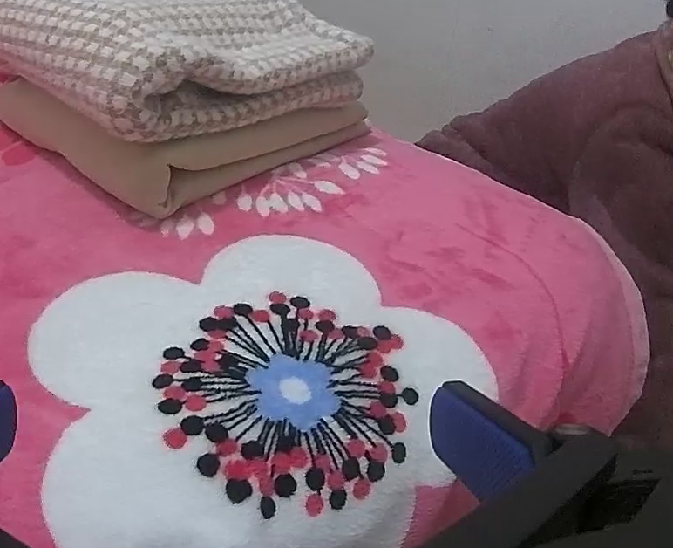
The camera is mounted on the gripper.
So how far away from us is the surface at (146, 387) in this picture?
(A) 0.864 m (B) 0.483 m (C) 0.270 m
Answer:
C
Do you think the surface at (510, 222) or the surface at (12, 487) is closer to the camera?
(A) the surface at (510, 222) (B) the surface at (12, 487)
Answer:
B
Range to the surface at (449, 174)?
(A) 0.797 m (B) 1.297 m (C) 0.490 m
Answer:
C
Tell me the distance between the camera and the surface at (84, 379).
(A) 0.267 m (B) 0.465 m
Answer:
A
